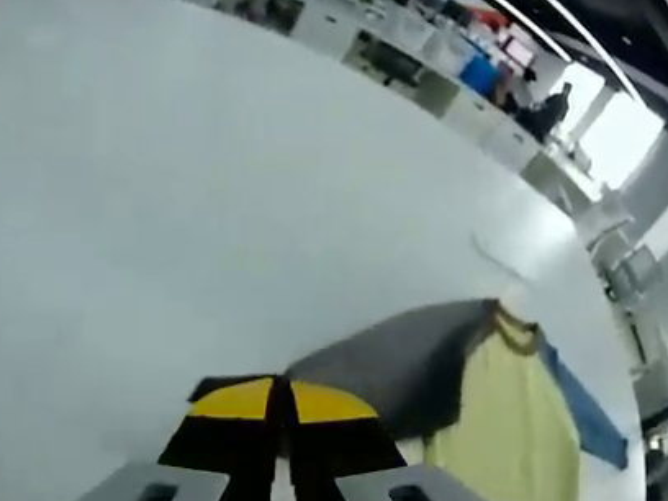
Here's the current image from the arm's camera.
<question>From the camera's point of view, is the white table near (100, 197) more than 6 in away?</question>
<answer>Yes.</answer>
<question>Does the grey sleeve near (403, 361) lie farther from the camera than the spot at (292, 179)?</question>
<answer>No.</answer>
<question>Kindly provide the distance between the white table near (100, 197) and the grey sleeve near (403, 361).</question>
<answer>About 14 in.</answer>
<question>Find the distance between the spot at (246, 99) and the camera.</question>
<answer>About 21 in.</answer>
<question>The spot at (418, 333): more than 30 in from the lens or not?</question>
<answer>No.</answer>
